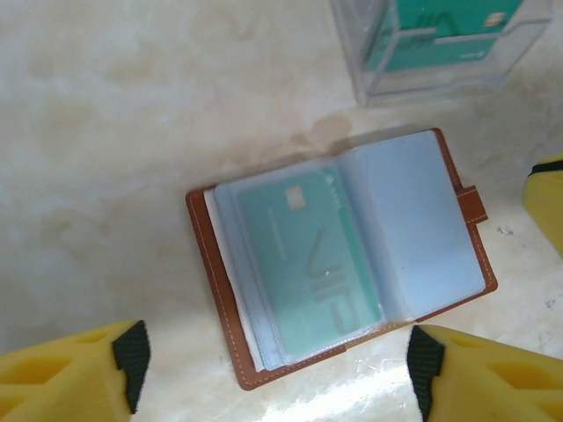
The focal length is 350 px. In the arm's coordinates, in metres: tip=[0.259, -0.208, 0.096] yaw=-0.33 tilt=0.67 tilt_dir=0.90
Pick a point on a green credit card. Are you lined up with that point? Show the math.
Green credit card: at (312, 259)
Where the gripper would land if lowered straight down: (236, 311)
Offset right in the picture ~ 0.038 m
Offset up in the picture ~ 0.025 m
Picture right, in the arm's axes = (cos(yaw), sin(yaw)) = (cos(-0.33), sin(-0.33)) = (0.946, -0.324)
Picture up, in the arm's axes = (-sin(yaw), cos(yaw)) = (0.324, 0.946)
Move = offset right * picture right + offset up * picture up = 0.038 * (0.946, -0.324) + 0.025 * (0.324, 0.946) = (0.044, 0.011) m
New position = tip + move = (0.259, -0.208) + (0.044, 0.011) = (0.303, -0.197) m
Length of the move = sqrt(0.044**2 + 0.011**2) = 0.045 m
Lined up (within 0.02 m)? 0.045 >= 0.02, so no
